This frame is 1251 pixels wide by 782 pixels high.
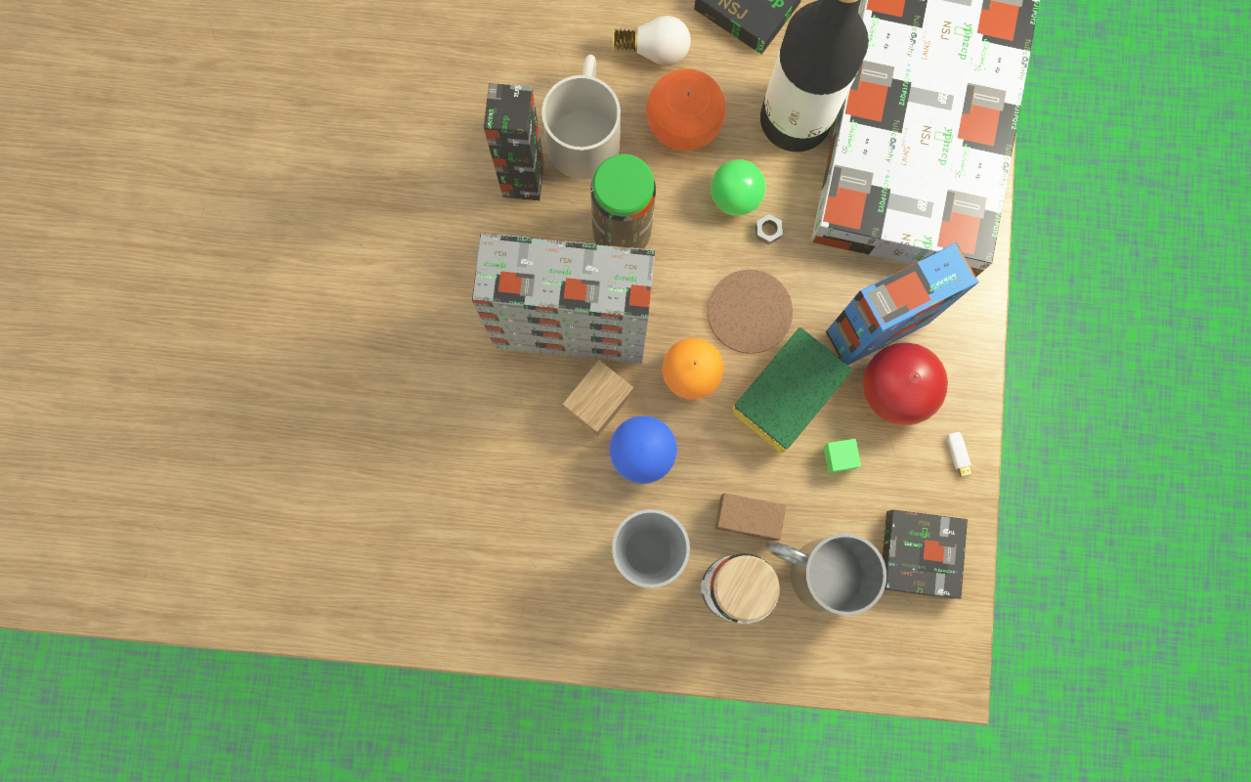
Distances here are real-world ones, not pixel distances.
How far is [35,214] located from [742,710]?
1.324m

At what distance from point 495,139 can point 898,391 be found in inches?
17.68

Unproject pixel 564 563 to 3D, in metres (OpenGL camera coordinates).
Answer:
(-0.061, -0.172, -1.197)

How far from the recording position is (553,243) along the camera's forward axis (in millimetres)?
1031

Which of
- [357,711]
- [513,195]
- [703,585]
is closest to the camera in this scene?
[703,585]

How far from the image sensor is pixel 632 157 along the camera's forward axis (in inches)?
43.51

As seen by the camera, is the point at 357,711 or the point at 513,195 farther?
the point at 357,711

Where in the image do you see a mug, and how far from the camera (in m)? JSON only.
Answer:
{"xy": [582, 123], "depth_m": 1.267}

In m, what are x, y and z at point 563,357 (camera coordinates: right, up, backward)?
(-0.064, 0.035, -1.231)

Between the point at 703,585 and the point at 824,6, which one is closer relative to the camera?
the point at 824,6

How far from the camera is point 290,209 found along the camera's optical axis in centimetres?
125.2

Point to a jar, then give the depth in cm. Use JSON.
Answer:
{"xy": [740, 588], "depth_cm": 106.1}

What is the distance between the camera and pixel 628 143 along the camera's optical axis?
1268mm

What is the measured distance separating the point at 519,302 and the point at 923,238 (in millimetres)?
430

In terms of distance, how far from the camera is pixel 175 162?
1.259 meters

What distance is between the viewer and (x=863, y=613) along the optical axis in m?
1.193

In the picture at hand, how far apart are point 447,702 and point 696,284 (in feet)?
3.473

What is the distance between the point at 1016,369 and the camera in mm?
2112

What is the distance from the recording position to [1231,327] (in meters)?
2.128
